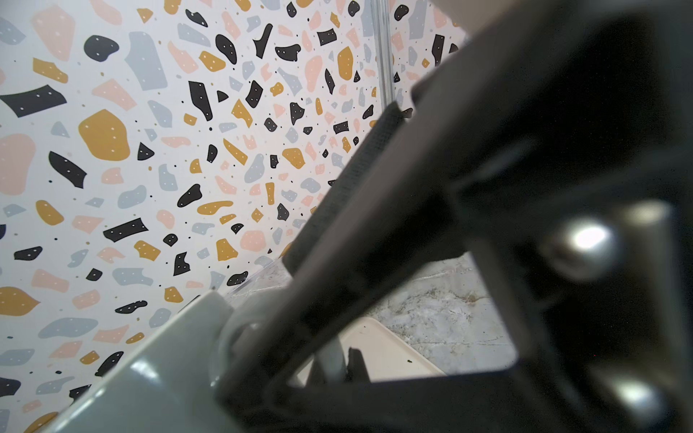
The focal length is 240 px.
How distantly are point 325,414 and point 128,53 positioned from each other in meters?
0.514

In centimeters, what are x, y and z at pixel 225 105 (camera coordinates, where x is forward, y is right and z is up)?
(45.7, -22.0, 21.1)

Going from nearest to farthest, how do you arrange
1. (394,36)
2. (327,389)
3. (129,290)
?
(327,389)
(129,290)
(394,36)

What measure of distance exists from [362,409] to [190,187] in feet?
1.654

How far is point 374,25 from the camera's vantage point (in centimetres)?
63.3

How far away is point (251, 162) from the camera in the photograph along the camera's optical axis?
0.516m

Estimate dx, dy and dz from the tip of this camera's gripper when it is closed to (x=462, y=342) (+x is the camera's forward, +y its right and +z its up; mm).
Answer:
(250, 171, -106)

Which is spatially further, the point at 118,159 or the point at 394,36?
the point at 394,36

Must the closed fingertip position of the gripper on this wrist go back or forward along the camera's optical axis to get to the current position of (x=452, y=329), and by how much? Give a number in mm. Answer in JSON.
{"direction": "forward", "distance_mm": 269}

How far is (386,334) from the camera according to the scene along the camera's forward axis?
0.374 meters

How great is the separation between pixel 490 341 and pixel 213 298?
0.374 meters

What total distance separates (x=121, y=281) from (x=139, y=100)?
285 millimetres

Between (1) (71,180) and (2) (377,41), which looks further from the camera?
(2) (377,41)

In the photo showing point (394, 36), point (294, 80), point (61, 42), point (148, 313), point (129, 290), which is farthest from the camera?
point (394, 36)

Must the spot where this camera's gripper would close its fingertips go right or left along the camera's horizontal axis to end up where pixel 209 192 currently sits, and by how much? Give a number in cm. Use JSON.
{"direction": "left", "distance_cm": 26.1}

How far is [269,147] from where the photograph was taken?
21.05 inches

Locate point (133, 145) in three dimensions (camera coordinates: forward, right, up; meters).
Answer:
(0.385, -0.331, 0.118)

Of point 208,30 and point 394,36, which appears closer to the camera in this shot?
point 208,30

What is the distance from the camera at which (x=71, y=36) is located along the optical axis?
1.044 ft

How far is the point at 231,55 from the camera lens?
44.3cm

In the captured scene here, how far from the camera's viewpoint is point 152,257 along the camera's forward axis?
44.1 cm

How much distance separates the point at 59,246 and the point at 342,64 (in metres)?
0.631

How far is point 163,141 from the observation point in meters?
0.410

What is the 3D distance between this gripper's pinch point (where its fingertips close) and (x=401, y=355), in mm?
293

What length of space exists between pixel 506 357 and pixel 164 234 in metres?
0.574

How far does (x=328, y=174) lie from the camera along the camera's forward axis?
0.663 m

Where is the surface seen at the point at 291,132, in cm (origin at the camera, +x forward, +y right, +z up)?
(55.9, -11.7, 20.0)
